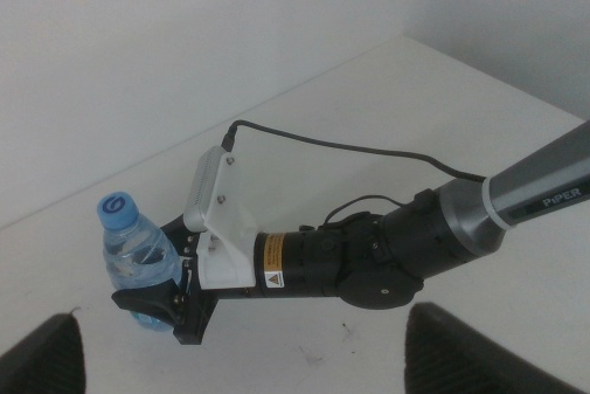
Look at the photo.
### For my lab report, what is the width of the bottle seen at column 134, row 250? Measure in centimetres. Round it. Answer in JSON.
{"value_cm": 5}

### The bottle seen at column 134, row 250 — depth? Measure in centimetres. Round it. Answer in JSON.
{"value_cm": 45}

